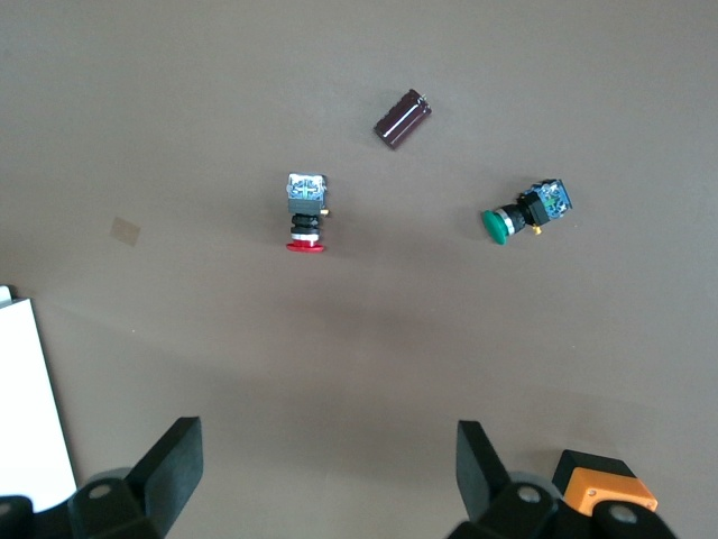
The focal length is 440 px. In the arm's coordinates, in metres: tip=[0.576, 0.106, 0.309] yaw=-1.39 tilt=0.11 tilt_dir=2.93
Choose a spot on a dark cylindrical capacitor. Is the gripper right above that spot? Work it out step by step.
Dark cylindrical capacitor: pixel (405, 117)
Where the gripper would land: (361, 263)
Offset right in the picture ≈ 0.044 m
Offset up in the picture ≈ 0.146 m
Picture right, in the arm's axes = (cos(yaw), sin(yaw)) = (cos(-1.39), sin(-1.39)) = (0.180, -0.984)
Picture up, in the arm's axes = (-sin(yaw), cos(yaw)) = (0.984, 0.180)
Move = offset right × picture right + offset up × picture up = 0.044 × (0.180, -0.984) + 0.146 × (0.984, 0.180) = (0.152, -0.017) m
New position = tip + move = (0.576, 0.106) + (0.152, -0.017) = (0.728, 0.089) m
Distance to move = √(0.152² + (-0.017)²) = 0.153 m
Lined up (within 0.02 m)? 0.153 ≥ 0.02, so no
